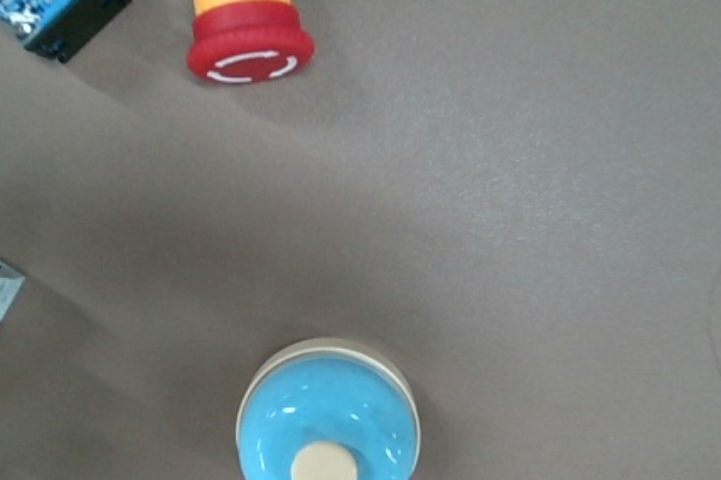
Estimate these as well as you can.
Sorting detections by x descending, would the red-capped push button at 246,41 come before or after an object sitting exactly at the image centre? Return JSON.
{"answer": "after"}
Looking at a transparency of this image from its reverse side, is the red-capped push button at 246,41 to the right or left? Return JSON.
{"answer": "right"}
